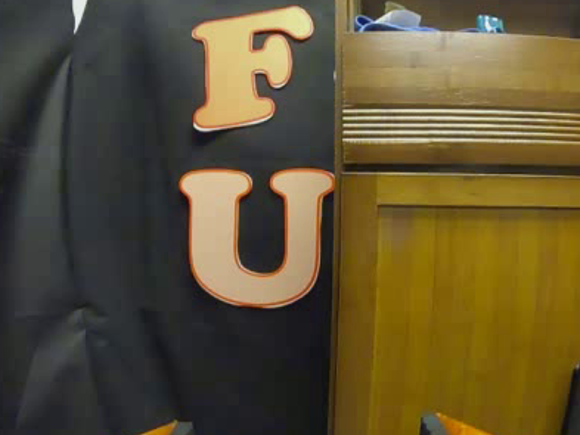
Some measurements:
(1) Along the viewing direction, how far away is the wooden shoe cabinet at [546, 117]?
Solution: Approximately 39.7 cm
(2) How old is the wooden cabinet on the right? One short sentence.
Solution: Can't tell the cabinet's age from a photo.
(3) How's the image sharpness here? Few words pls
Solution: Slightly soft, but readable
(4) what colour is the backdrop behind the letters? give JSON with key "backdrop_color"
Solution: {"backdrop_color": "black"}
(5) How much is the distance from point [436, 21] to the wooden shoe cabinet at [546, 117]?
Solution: Approximately 52.7 cm
